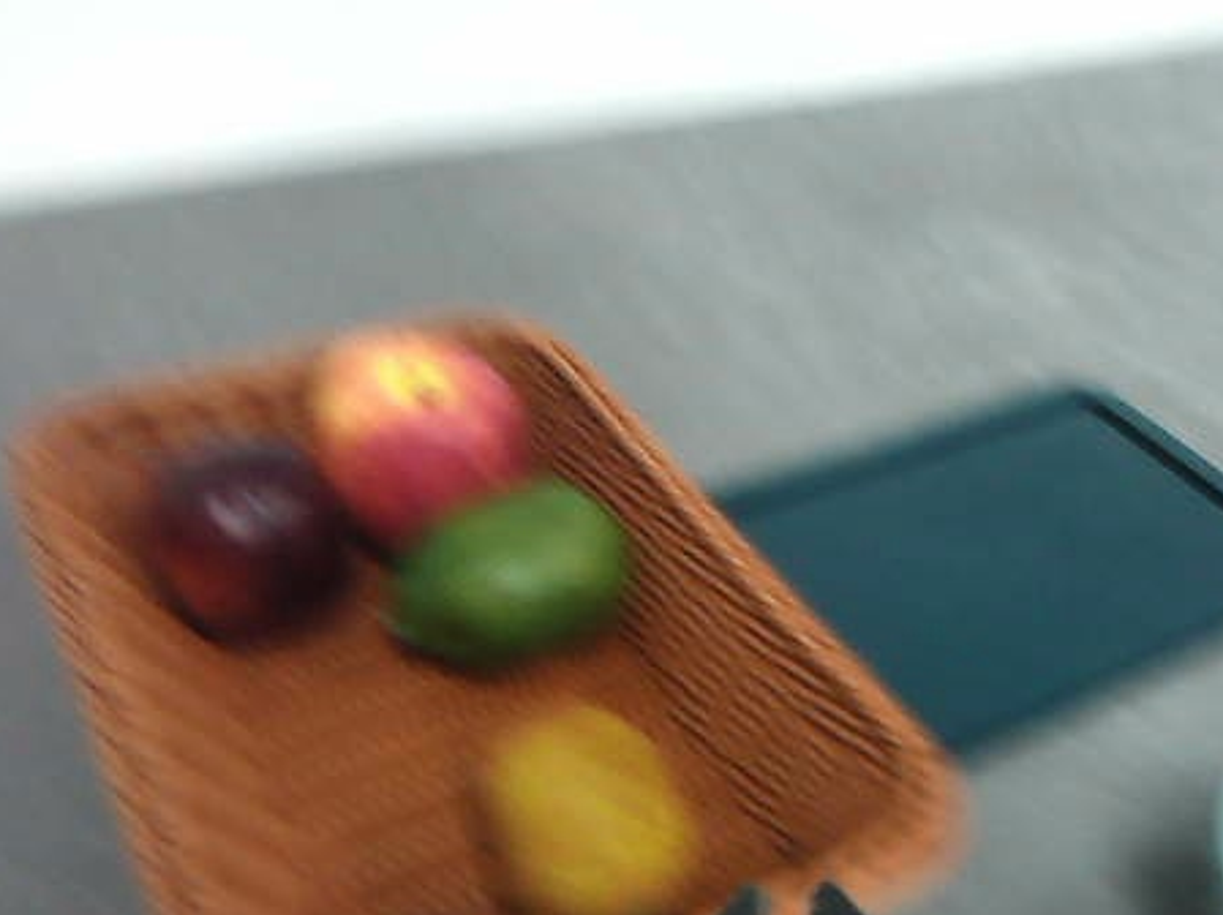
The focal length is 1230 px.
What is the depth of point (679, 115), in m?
0.817
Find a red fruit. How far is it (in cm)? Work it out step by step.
Position in the image: (412, 423)
Edge pixels: (324, 470), (497, 372)
Size in the image = √((497 − 324)² + (470 − 372)²) = 199 px
Real size ≈ 6.7 cm
Depth = focal length × real size / size in the image = 1230 × 6.7 / 199 = 41.4 cm
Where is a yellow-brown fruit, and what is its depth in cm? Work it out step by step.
Position in the image: (586, 823)
Edge pixels: (499, 868), (674, 791)
Size in the image = √((674 − 499)² + (868 − 791)²) = 191 px
Real size ≈ 5.1 cm
Depth = focal length × real size / size in the image = 1230 × 5.1 / 191 = 32.8 cm
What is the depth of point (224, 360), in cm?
56.4
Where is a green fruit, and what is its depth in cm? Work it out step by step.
Position in the image: (510, 575)
Edge pixels: (398, 636), (620, 526)
Size in the image = √((620 − 398)² + (636 − 526)²) = 248 px
Real size ≈ 8.0 cm
Depth = focal length × real size / size in the image = 1230 × 8.0 / 248 = 39.7 cm
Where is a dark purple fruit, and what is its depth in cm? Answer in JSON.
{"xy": [243, 535], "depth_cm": 39.0}
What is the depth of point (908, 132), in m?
0.842
